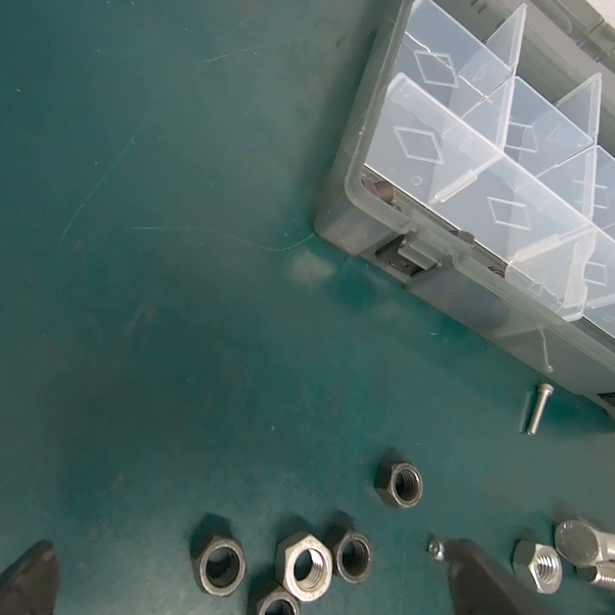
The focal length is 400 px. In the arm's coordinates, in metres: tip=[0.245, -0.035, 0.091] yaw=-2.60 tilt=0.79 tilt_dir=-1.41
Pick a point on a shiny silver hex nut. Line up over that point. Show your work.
Shiny silver hex nut: pixel (299, 545)
Going straight down, the gripper lands at: (175, 522)
Offset right in the picture ~ 0.053 m
Offset up in the picture ~ -0.010 m
Picture right, in the arm's axes = (cos(yaw), sin(yaw)) = (cos(-2.60), sin(-2.60)) = (-0.857, -0.516)
Picture up, in the arm's axes = (-sin(yaw), cos(yaw)) = (0.516, -0.857)
Move = offset right * picture right + offset up * picture up = 0.053 * (-0.857, -0.516) + (-0.010) * (0.516, -0.857) = (-0.051, -0.019) m
New position = tip + move = (0.245, -0.035) + (-0.051, -0.019) = (0.194, -0.054) m
Distance to move = sqrt((-0.051)**2 + (-0.019)**2) = 0.054 m
Lined up before moving (within 0.02 m)? 0.054 >= 0.02, so no
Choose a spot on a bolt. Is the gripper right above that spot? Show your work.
Bolt: pixel (543, 388)
Going straight down, the gripper lands at: (175, 522)
Offset right in the picture ~ 0.245 m
Offset up in the picture ~ 0.067 m
Picture right, in the arm's axes = (cos(yaw), sin(yaw)) = (cos(-2.60), sin(-2.60)) = (-0.857, -0.516)
Picture up, in the arm's axes = (-sin(yaw), cos(yaw)) = (0.516, -0.857)
Move = offset right * picture right + offset up * picture up = 0.245 * (-0.857, -0.516) + 0.067 * (0.516, -0.857) = (-0.175, -0.184) m
New position = tip + move = (0.245, -0.035) + (-0.175, -0.184) = (0.070, -0.219) m
Distance to move = sqrt((-0.175)**2 + (-0.184)**2) = 0.254 m
Lined up (within 0.02 m)? 0.254 >= 0.02, so no
